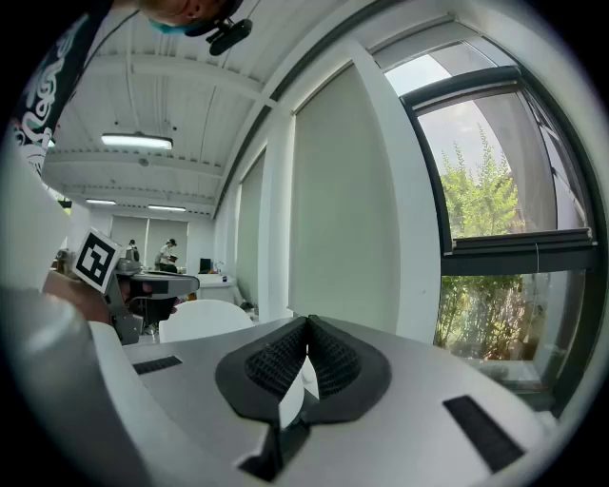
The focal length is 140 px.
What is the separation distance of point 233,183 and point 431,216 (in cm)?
299.9

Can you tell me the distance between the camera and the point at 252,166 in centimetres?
185.4

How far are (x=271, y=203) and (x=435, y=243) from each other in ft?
3.055

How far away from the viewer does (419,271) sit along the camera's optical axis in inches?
11.49

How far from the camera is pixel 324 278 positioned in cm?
76.8

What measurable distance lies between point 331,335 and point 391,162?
0.477 metres

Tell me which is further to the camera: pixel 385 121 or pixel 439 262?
pixel 385 121

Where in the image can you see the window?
(494, 171)

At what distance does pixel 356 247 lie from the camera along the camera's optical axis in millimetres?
615

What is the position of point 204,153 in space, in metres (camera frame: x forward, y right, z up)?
(1.918, -1.748, 1.541)

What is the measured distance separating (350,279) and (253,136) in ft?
6.509

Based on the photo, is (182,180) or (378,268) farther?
(182,180)

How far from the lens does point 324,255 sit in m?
0.769

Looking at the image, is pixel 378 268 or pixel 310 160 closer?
pixel 378 268

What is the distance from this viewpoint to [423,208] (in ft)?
0.947

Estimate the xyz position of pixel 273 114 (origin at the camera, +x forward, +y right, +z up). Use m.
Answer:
(1.116, -0.322, 1.269)

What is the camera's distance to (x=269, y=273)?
0.949 meters

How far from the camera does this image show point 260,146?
146.7cm
